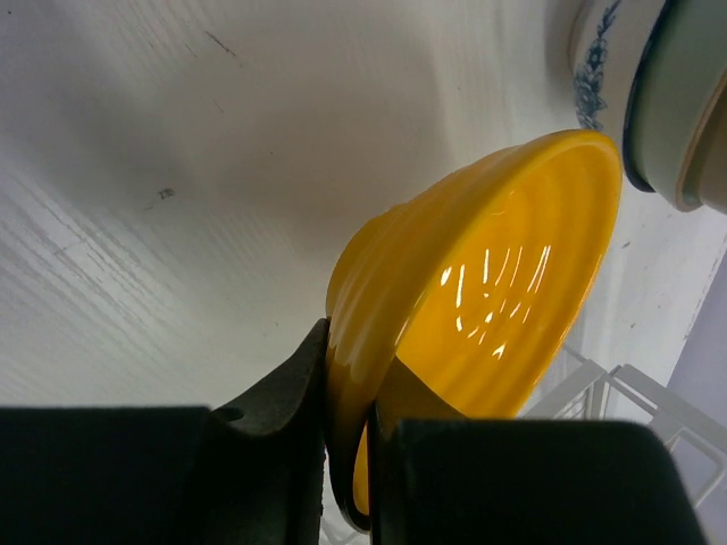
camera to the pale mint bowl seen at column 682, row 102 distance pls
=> 0.140 m.
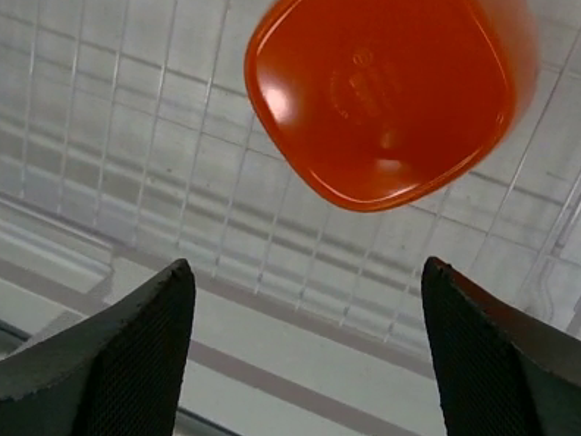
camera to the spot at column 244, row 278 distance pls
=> 0.385 m.
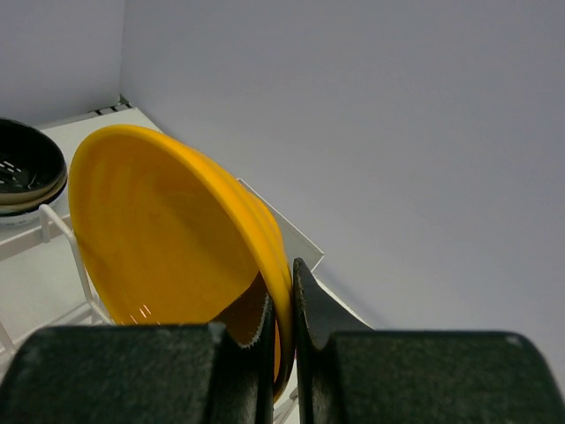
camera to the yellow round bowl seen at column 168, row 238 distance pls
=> 0.177 m.
